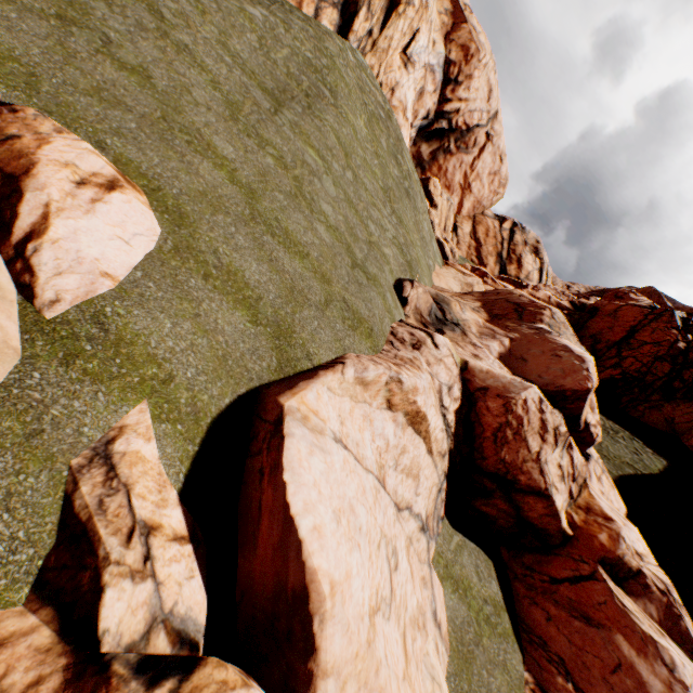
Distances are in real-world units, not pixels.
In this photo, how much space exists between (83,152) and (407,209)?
787 inches

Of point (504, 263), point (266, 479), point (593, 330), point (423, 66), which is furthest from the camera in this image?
point (504, 263)

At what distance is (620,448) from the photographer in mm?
22672

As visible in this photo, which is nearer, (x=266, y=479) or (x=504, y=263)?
(x=266, y=479)

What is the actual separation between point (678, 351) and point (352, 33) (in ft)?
120

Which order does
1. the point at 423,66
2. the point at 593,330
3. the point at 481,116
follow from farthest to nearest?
1. the point at 481,116
2. the point at 423,66
3. the point at 593,330

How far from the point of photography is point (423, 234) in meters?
26.2

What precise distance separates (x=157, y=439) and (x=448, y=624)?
30.0 feet

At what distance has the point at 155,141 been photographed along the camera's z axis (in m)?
8.02

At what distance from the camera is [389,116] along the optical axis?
26250 mm

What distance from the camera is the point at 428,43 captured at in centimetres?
3694

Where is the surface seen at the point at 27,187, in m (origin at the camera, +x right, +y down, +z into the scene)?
(-4.72, -2.35, 5.12)

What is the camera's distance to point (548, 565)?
1201cm

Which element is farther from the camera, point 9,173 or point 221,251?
point 221,251

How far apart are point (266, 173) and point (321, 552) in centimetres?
1063

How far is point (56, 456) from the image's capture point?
394 cm

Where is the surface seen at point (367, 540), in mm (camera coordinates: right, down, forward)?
(378, 3484, 6211)

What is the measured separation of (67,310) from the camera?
16.0ft

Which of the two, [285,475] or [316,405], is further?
[316,405]

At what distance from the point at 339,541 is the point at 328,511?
0.45 m

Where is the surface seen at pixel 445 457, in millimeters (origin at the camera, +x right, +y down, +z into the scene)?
(3337, 3739, 11672)

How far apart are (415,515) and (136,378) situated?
7701 mm

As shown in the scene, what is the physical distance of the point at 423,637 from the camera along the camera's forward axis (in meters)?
7.81
